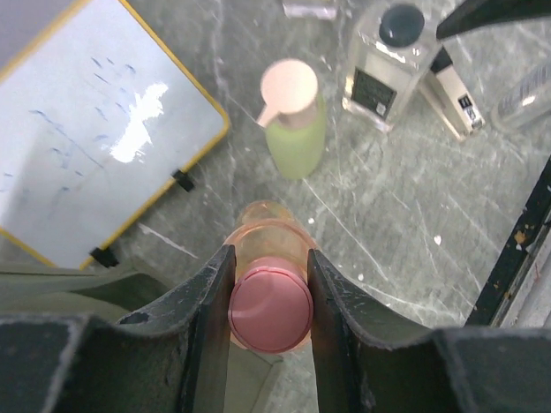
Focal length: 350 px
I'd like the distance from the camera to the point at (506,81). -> 44.9 cm
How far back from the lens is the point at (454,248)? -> 42.7 cm
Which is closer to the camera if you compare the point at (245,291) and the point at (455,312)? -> the point at (245,291)
